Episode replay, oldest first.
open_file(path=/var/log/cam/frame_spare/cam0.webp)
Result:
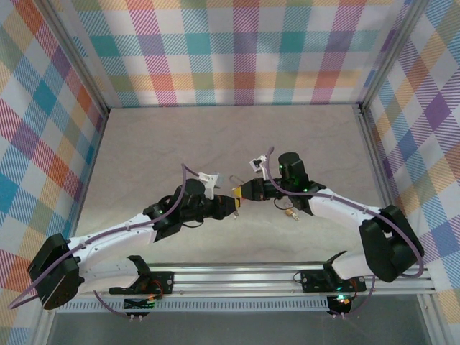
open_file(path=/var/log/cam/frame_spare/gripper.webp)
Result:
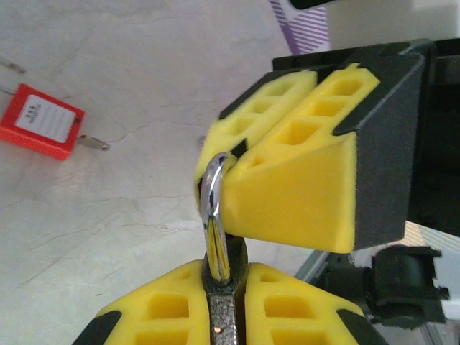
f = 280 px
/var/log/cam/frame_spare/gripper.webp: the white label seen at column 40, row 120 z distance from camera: 195 mm
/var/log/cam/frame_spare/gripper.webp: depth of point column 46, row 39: 235 mm
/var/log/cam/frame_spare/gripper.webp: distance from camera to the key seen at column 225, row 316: 69 mm
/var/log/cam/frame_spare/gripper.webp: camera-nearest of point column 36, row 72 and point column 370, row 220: point column 370, row 220
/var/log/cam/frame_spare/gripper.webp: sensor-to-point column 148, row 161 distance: 272 mm
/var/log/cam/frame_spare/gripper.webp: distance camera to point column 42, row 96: 202 mm
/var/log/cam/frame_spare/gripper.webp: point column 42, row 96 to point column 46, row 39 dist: 69 mm
